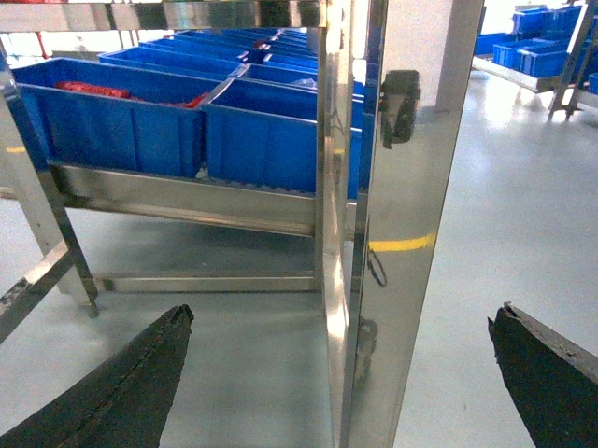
(1) Need depth of the spot at (319, 231) from the camera. Roughly is fine.
Solution: 80 centimeters
(2) Say the depth of the spot at (59, 208). Roughly is fine.
Solution: 76 centimeters
(3) How far off is the spot at (148, 348) from whoever took this picture? Roughly is fine.
Solution: 8 centimeters
(4) Let me check the distance from the spot at (174, 339) to the spot at (148, 348). Roughly is fine.
Solution: 1 centimeter
(5) If I'm looking through this camera, how far away is the spot at (309, 327)? Roughly is fine.
Solution: 88 centimeters
(6) Which one is closer up, the spot at (90, 328) or the spot at (174, 339)?
Solution: the spot at (174, 339)
